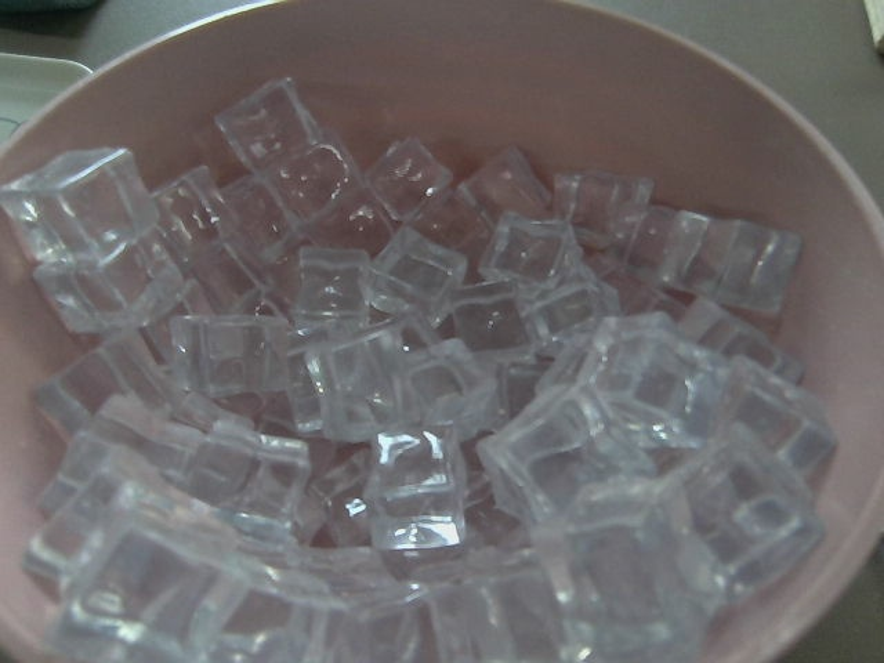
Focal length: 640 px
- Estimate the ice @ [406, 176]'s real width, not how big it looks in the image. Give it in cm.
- 2.5 centimeters
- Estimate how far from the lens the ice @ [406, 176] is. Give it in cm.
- 23.2 centimeters
